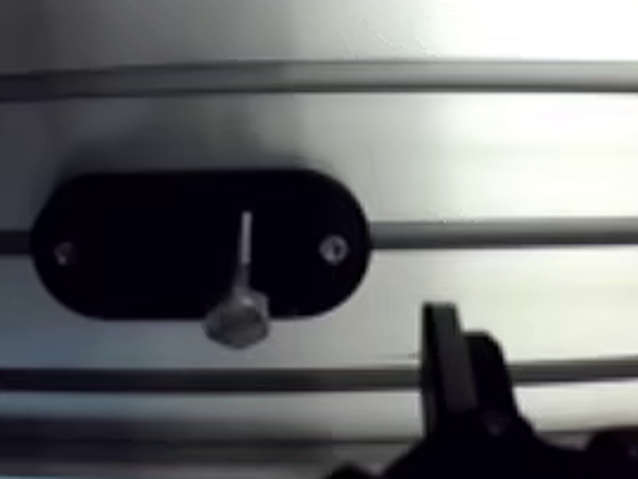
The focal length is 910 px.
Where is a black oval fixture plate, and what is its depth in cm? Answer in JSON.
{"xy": [134, 231], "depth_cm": 26.6}
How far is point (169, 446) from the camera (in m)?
0.301
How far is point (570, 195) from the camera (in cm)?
27.9
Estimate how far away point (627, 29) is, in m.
0.262
